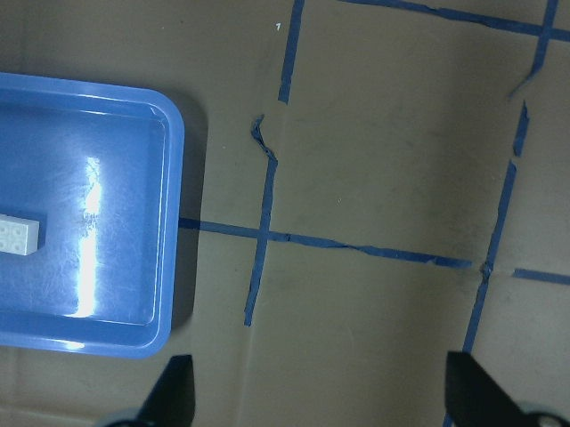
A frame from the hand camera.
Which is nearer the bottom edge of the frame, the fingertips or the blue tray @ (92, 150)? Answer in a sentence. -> The fingertips are closer to the bottom edge than the blue tray @ (92, 150).
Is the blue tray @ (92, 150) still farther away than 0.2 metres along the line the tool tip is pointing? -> Yes
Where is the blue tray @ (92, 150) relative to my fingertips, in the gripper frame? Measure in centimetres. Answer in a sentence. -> The hand-frame displacement from the fingertips to the blue tray @ (92, 150) is 20.5 centimetres to the left, 9.2 centimetres up and 26.0 centimetres forward.
